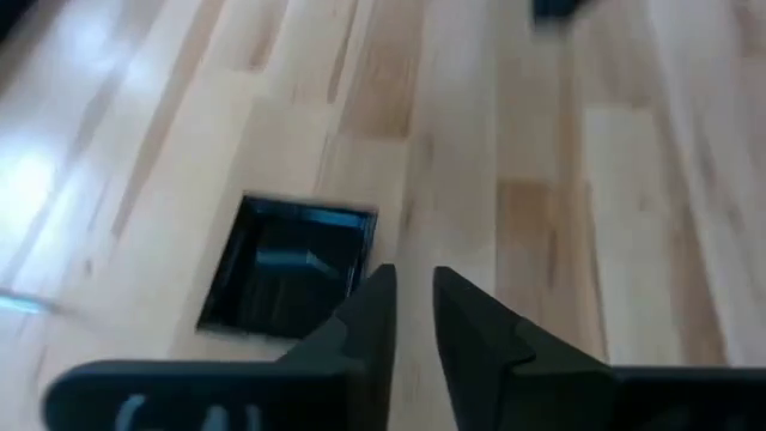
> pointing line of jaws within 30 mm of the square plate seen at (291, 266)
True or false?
false
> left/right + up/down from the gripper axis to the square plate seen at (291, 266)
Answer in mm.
53 mm left, 25 mm down
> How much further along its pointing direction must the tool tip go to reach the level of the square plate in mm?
62 mm
